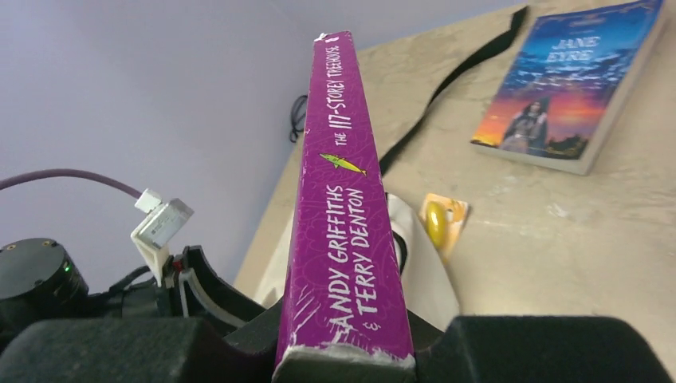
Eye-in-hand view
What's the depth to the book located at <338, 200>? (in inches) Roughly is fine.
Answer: About 4 in
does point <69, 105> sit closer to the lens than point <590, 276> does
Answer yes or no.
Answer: No
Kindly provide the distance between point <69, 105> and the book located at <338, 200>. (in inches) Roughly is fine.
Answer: About 28 in
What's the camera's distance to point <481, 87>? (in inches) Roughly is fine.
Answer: About 21 in
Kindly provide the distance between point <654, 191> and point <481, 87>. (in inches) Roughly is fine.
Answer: About 11 in
